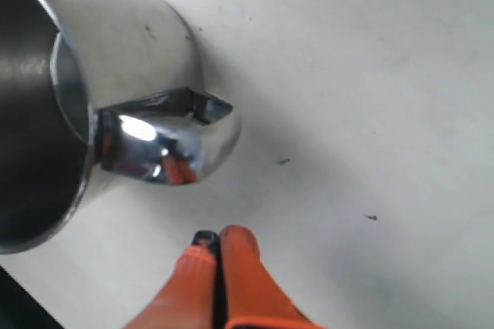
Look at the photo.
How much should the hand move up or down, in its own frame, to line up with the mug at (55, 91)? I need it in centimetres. Move 3.0 cm up.
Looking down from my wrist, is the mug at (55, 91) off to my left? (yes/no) Yes.
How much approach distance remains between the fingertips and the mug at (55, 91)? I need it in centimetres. I'd say 8.8 cm.
